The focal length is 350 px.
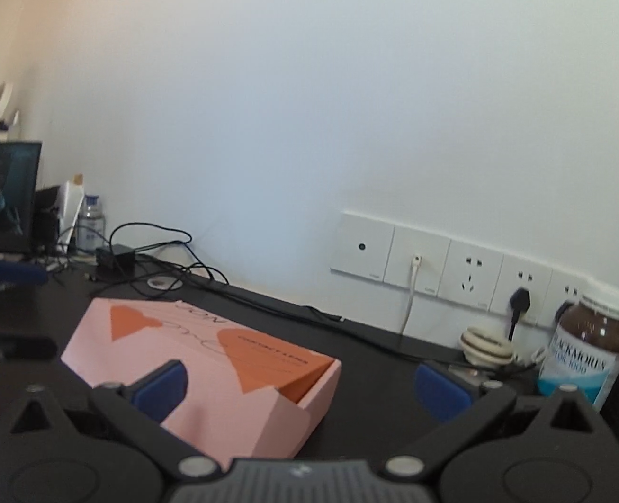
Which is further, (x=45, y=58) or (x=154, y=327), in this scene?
(x=45, y=58)

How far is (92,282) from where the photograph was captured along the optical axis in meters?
0.476

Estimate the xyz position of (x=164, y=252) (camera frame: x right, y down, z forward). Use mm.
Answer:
(-285, -2, 648)

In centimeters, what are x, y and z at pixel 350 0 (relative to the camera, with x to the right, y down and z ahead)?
(7.3, -43.3, 48.7)

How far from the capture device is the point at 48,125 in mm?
783

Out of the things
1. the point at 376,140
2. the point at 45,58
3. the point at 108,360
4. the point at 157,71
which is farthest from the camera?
the point at 45,58

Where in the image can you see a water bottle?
(90, 223)

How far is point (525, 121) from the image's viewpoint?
421mm

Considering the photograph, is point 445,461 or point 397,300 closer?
point 445,461

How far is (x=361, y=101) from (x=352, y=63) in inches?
2.72

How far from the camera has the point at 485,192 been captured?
1.494 ft

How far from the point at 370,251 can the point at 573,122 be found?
0.389 meters

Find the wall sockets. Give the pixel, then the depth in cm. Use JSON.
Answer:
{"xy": [444, 265], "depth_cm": 48.0}

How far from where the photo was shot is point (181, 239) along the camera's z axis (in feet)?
2.075

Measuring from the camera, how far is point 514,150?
17.05 inches

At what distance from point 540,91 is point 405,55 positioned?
0.216 meters

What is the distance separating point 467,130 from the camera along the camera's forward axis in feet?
1.494

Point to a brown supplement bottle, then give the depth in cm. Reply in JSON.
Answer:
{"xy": [586, 355], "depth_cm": 26.2}

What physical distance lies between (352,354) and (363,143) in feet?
1.000

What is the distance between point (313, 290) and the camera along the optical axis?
55.5cm
